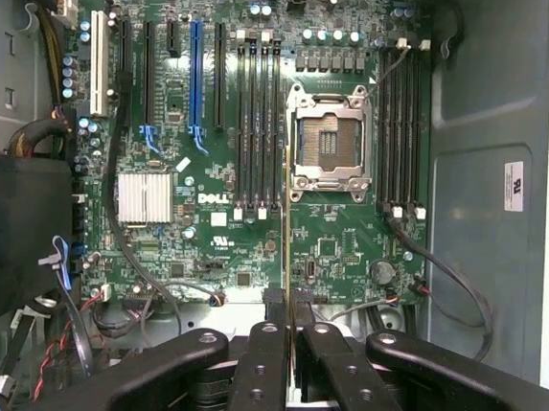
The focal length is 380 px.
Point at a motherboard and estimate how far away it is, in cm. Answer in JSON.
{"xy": [277, 94], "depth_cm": 33.1}
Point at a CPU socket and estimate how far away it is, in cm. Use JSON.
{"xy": [328, 124], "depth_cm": 33.2}
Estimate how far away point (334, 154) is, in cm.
33.3
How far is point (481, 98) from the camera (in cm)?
27.0
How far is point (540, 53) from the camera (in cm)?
21.2
